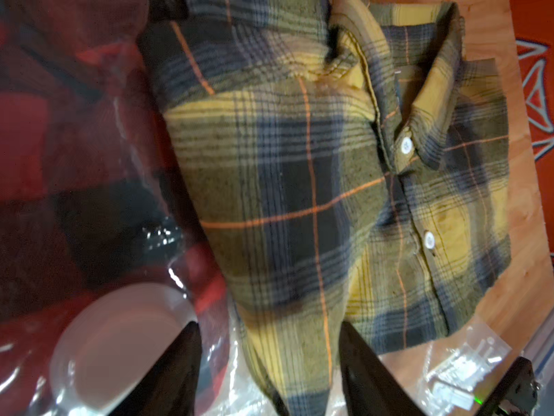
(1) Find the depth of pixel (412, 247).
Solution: ~0.188 m
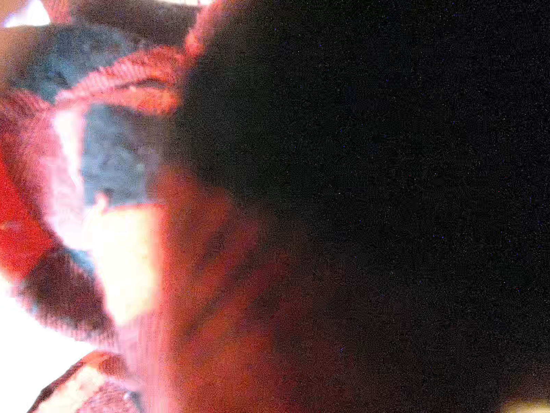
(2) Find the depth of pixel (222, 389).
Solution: ~0.065 m
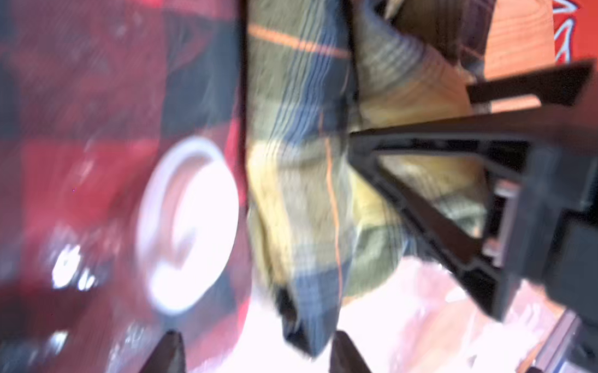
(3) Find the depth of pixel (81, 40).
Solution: ~0.088 m
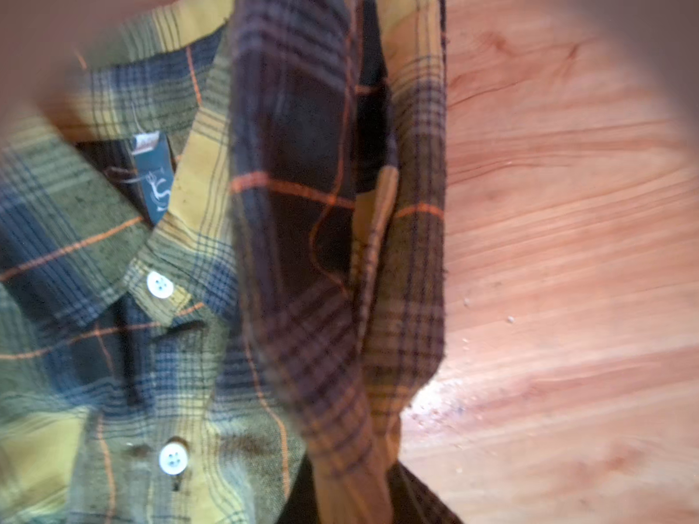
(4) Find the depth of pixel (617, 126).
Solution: ~0.159 m
